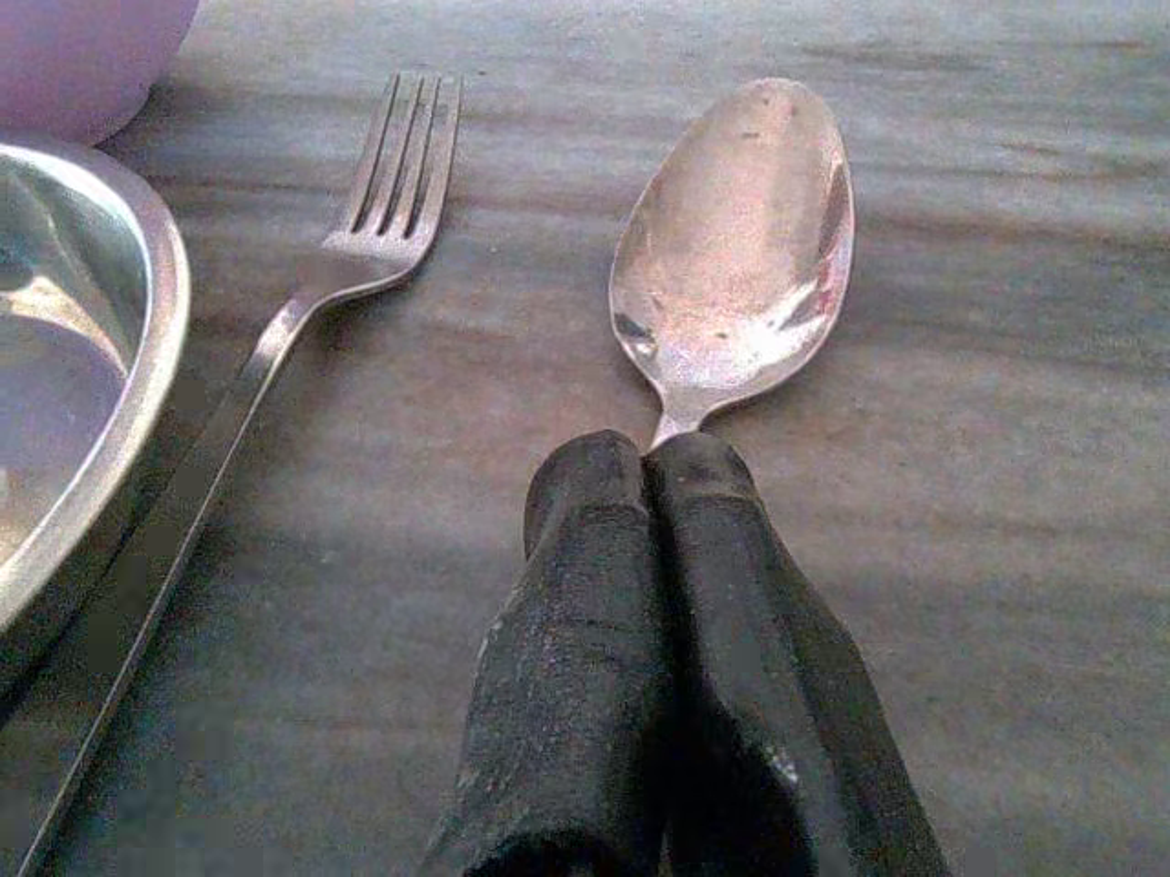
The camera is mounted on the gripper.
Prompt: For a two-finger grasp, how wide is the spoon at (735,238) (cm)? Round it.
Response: 5 centimeters

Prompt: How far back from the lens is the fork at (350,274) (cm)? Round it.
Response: 13 centimeters

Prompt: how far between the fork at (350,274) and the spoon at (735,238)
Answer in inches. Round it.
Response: 3 inches

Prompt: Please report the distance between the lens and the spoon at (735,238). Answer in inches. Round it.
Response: 5 inches

